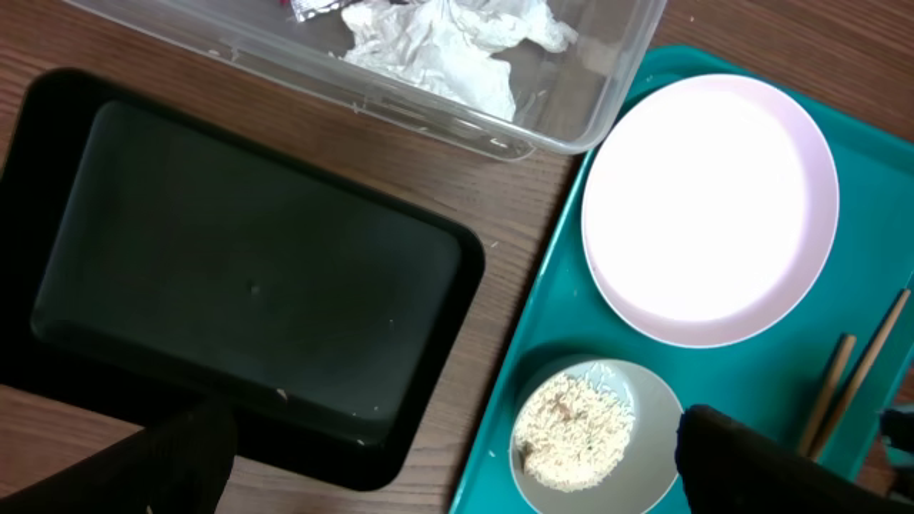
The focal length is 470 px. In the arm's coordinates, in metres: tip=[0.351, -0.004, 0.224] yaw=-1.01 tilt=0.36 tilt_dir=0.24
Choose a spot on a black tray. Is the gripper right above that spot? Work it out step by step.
Black tray: at (217, 273)
Spot straight below the gripper: (418, 267)
Error right in the picture ≈ -0.134 m
Error up in the picture ≈ -0.004 m
Picture right, in the arm's axes = (cos(yaw), sin(yaw)) = (cos(-1.01), sin(-1.01)) = (0.532, -0.847)
Picture up, in the arm's axes = (-sin(yaw), cos(yaw)) = (0.847, 0.532)
Move = error right · picture right + error up · picture up = -0.134 · (0.532, -0.847) + (-0.004) · (0.847, 0.532) = (-0.075, 0.111) m
New position = tip + move = (0.351, -0.004) + (-0.075, 0.111) = (0.276, 0.107) m
Distance to move = √((-0.075)² + 0.111²) = 0.134 m
Lined up (within 0.02 m)? 0.134 ≥ 0.02, so no
